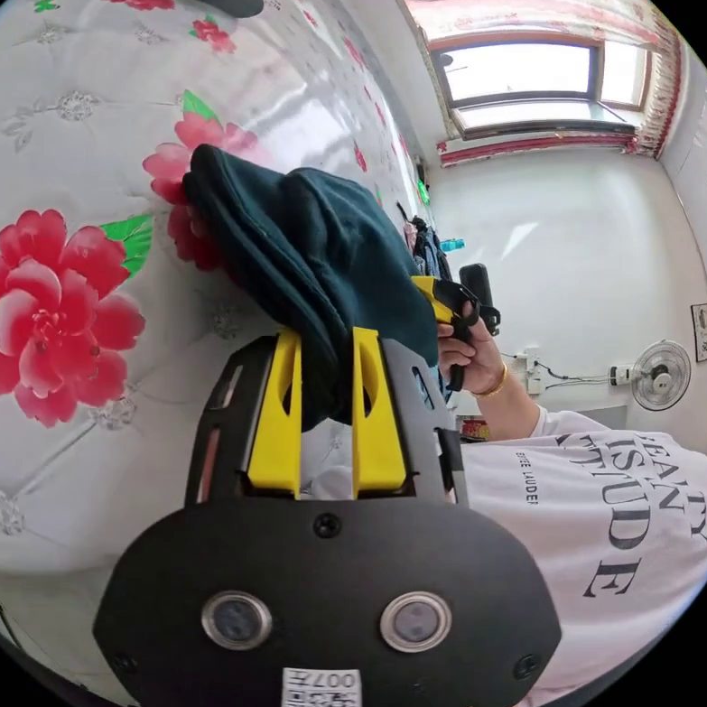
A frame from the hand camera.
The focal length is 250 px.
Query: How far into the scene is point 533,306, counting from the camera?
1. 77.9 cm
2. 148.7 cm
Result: 2
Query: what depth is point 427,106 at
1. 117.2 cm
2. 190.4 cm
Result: 1
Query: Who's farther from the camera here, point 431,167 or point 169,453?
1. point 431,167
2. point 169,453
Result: 1
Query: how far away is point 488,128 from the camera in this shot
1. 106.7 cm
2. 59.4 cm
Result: 1
